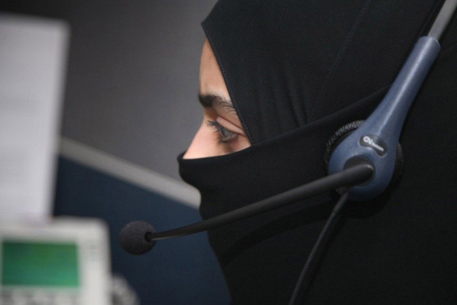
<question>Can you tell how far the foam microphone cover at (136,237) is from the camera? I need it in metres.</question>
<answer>Seen from the camera, the foam microphone cover at (136,237) lies at a depth of 0.452 metres.</answer>
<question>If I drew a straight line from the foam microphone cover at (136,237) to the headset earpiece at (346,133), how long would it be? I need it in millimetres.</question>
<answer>The 3D distance between the foam microphone cover at (136,237) and the headset earpiece at (346,133) comes to 143 millimetres.</answer>
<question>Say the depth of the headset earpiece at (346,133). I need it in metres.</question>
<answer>Seen from the camera, the headset earpiece at (346,133) lies at a depth of 0.396 metres.</answer>
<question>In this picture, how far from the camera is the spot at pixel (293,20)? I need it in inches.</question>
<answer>From the lens, the spot at pixel (293,20) is about 16.4 inches away.</answer>
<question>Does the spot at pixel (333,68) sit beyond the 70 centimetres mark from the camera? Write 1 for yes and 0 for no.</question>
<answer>0</answer>
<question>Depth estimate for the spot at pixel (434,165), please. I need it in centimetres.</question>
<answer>Measured from the camera, the spot at pixel (434,165) is 38.9 centimetres away.</answer>
